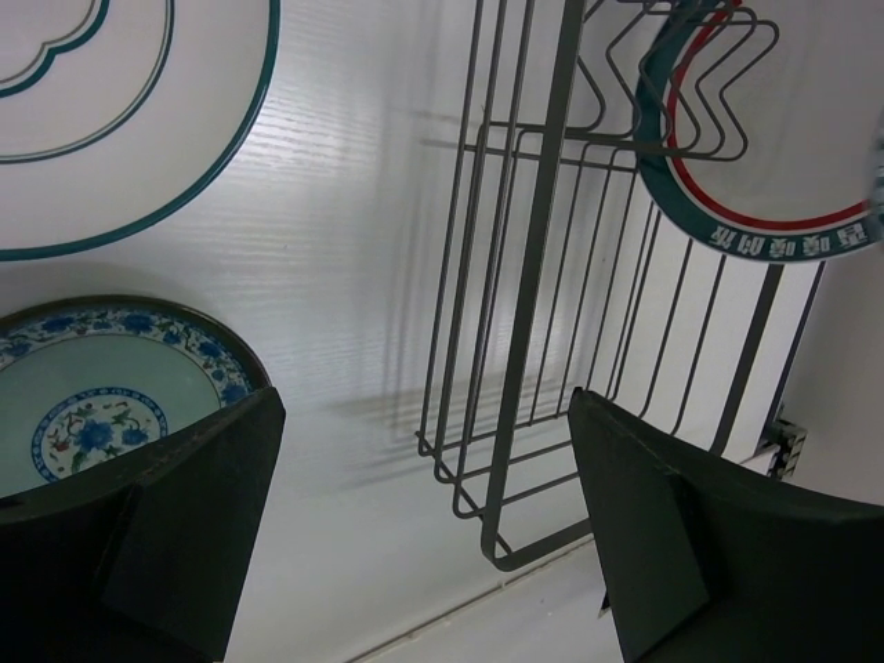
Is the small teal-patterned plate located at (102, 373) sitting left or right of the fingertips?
Left.
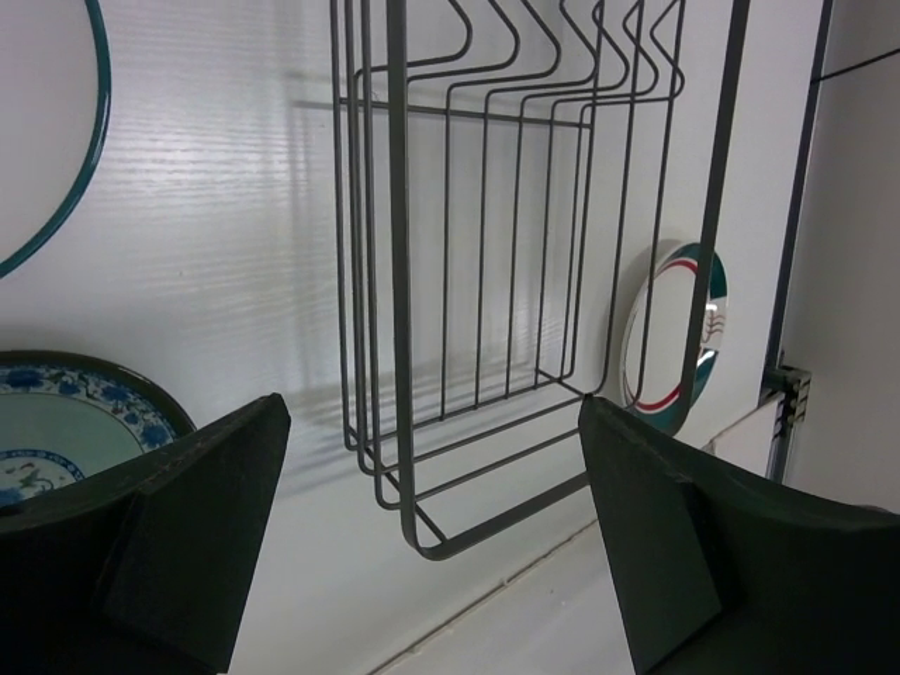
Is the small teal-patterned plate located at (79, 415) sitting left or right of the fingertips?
Left.
